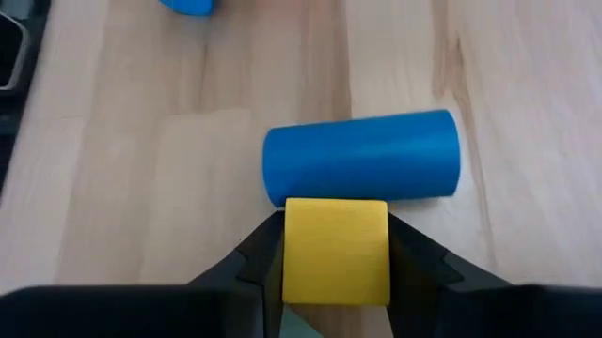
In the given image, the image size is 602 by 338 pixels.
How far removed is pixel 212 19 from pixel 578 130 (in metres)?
0.172

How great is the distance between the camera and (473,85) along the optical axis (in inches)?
4.85

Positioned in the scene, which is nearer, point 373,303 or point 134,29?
point 373,303

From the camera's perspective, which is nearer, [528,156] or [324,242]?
[324,242]

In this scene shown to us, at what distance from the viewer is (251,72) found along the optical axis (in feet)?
0.485

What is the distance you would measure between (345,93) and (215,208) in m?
0.076

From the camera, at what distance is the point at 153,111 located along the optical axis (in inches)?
6.08

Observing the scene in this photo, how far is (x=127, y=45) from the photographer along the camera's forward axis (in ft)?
0.560

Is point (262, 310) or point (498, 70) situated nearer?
point (262, 310)

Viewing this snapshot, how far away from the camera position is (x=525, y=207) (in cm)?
10.8

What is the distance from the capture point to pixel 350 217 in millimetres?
88

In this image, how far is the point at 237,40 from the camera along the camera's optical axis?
155 millimetres

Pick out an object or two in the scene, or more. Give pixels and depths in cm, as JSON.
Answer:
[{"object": "blue cylinder", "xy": [362, 168], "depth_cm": 9.5}, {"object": "yellow block", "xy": [336, 234], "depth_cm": 8.7}]

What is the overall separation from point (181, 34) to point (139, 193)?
3.48 inches

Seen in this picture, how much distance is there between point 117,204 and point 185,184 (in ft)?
0.121

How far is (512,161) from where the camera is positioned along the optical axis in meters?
0.113

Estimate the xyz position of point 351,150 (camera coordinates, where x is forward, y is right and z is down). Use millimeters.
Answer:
(96, 16, -6)

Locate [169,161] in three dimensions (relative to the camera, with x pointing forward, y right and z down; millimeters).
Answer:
(145, -63, -5)
